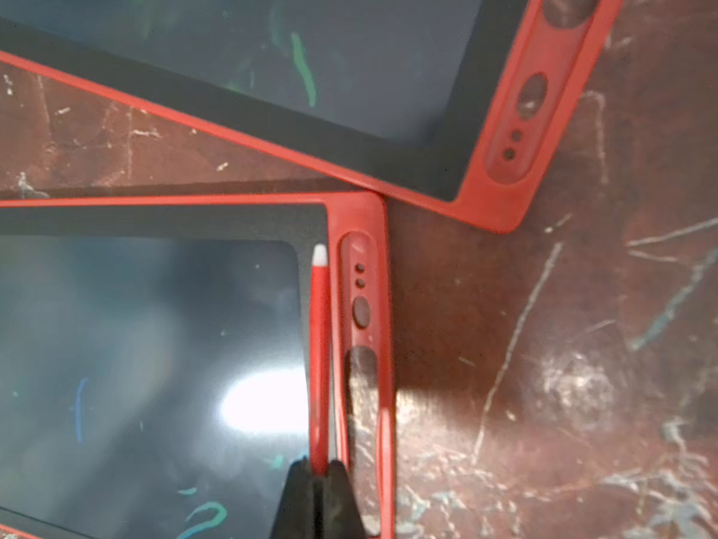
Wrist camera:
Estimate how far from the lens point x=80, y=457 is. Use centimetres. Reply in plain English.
The depth of point x=80, y=457 is 15.2 cm.
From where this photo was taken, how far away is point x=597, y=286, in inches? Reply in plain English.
Point x=597, y=286 appears at a camera distance of 3.9 in.
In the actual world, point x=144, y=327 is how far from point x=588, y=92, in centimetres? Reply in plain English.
The 3D distance between point x=144, y=327 and point x=588, y=92 comes to 13.8 cm.
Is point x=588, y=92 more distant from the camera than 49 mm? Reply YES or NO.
YES
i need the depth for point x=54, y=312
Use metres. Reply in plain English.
Relative to the camera, point x=54, y=312 sits at a depth of 0.137 m.
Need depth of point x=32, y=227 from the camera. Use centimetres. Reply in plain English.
From the lens, point x=32, y=227 is about 13.0 cm away.
